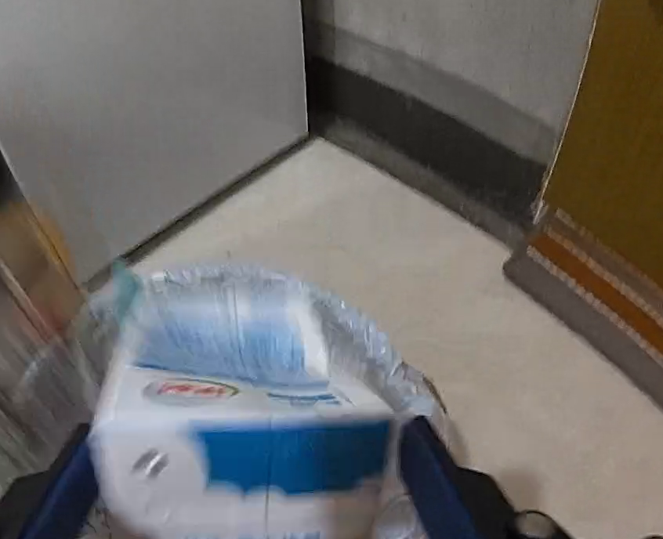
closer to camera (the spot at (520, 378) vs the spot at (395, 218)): the spot at (520, 378)
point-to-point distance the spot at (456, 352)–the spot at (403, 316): 87 millimetres
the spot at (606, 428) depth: 548 millimetres
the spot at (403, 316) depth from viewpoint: 650 millimetres
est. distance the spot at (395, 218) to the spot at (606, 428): 451 millimetres
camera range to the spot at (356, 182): 825 millimetres
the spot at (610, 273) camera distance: 667 millimetres
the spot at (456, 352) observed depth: 616 millimetres
